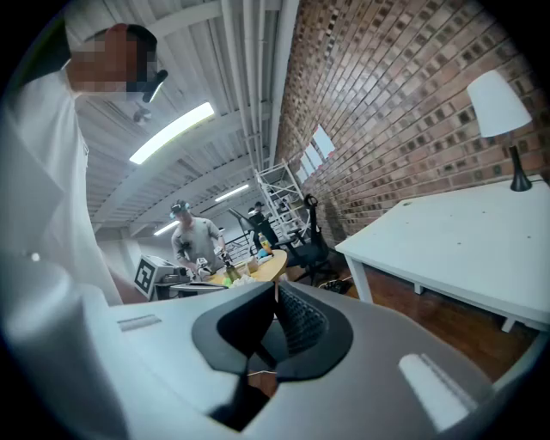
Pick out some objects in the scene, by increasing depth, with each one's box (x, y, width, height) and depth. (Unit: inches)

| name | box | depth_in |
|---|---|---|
| green bottle | [225, 260, 16, 23] | 29.0 |
| white paper sheet | [313, 125, 22, 33] | 46.4 |
| black office chair | [278, 194, 60, 91] | 57.2 |
| white paper sheet | [305, 144, 17, 25] | 58.4 |
| white paper sheet | [301, 154, 14, 22] | 69.2 |
| metal scaffold | [255, 162, 55, 76] | 109.8 |

